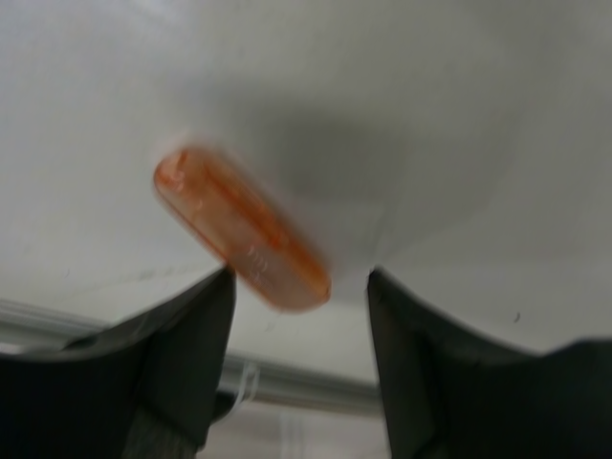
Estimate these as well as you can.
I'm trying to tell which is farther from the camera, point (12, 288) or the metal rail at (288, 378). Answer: The metal rail at (288, 378)
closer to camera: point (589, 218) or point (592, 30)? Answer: Point (592, 30)
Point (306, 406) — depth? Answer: ~29.0 centimetres
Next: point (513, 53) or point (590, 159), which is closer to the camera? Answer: Point (513, 53)
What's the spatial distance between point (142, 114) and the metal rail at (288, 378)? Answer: ~22.7 centimetres
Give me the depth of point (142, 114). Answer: ~9.9 centimetres
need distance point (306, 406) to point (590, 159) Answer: ~25.7 centimetres
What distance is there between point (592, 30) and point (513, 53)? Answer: ~1.6 centimetres
